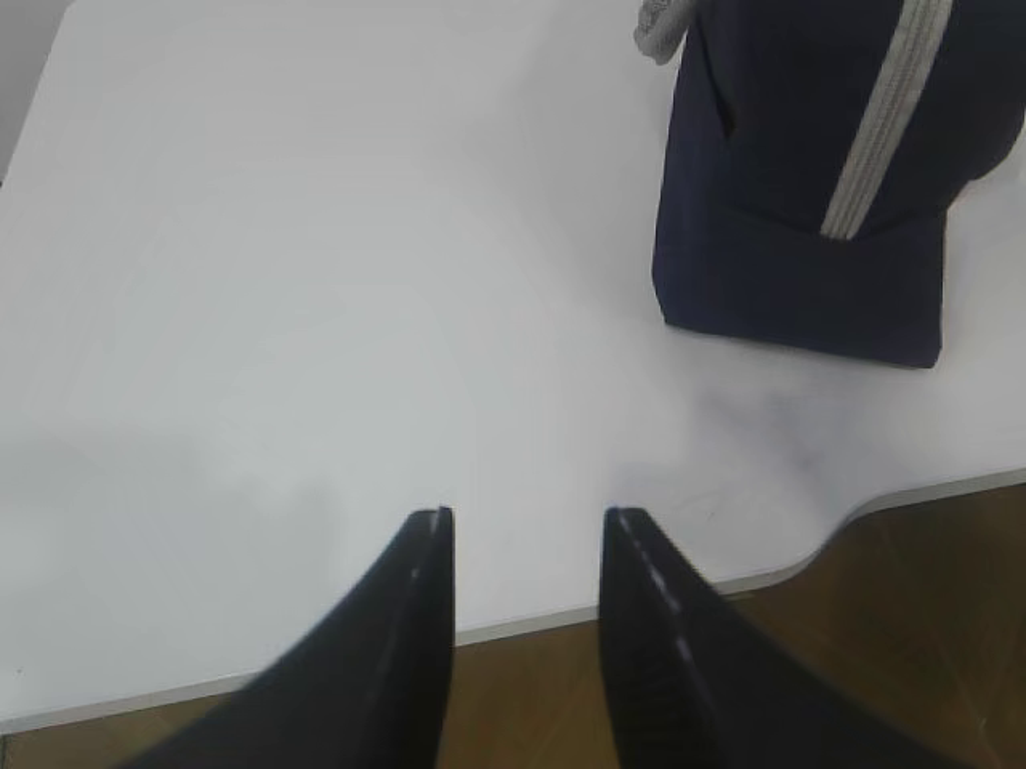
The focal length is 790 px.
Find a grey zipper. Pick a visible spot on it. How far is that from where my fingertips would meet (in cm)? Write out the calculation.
Where the fingertips would meet: at (531, 591), depth: about 12.0 cm
Grey zipper: at (920, 31), depth: about 26.6 cm
Forward = object depth - fingertip depth = 26.6 - 12.0 = 14.6 cm
Right of the fingertips: about 13.3 cm
Down from the fingertips: about -14.5 cm
Total distance = sqrt(forward^2 + right^2 + down^2) = sqrt(14.6^2 + 13.3^2 + (-14.5)^2) = 24.5 cm
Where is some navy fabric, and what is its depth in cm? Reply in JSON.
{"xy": [778, 76], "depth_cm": 29.2}
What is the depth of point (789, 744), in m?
0.063
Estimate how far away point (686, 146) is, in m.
0.404
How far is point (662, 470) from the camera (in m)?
0.379
